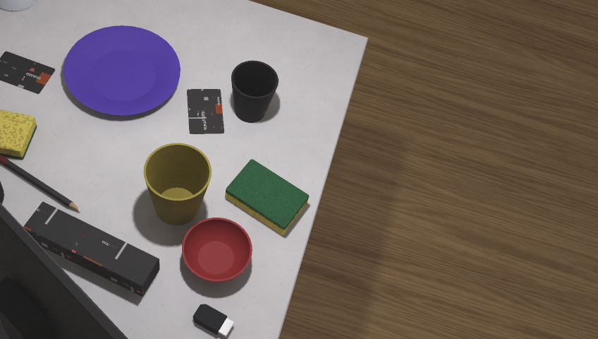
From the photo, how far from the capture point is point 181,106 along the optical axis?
3.814 ft

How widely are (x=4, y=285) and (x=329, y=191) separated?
1.518 meters

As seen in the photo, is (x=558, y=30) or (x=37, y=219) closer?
(x=37, y=219)

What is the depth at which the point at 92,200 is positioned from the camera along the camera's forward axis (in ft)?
3.461

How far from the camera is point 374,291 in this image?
2.016 m

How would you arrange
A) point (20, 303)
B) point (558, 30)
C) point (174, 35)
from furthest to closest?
point (558, 30) → point (174, 35) → point (20, 303)

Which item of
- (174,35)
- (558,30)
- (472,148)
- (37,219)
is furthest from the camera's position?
(558,30)

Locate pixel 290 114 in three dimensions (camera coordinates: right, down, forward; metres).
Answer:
(-0.014, -0.089, 1.187)

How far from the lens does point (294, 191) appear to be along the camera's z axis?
1.083 metres

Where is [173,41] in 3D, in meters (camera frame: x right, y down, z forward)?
(-0.209, -0.213, 1.228)

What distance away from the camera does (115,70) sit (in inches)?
46.23

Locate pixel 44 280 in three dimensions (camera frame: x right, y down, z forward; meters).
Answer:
(-0.196, 0.085, 0.567)

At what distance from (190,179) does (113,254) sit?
15.7 centimetres

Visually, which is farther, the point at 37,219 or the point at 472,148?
the point at 472,148

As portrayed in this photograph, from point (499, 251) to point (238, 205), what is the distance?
126.8 centimetres

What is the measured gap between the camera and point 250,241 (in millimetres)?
1022

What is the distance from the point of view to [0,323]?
935 mm

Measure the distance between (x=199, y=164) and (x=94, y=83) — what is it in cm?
25.6

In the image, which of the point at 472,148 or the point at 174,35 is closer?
the point at 174,35

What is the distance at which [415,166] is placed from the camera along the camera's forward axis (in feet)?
7.391

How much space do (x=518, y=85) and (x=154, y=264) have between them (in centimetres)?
182.1

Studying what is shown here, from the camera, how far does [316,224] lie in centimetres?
209.7

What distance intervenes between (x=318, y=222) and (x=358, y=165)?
0.777 ft
